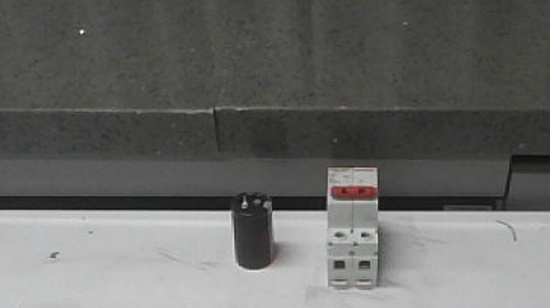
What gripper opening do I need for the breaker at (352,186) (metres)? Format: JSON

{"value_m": 0.035}

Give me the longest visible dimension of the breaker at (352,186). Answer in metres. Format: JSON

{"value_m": 0.083}

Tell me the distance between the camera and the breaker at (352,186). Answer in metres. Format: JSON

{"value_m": 0.508}

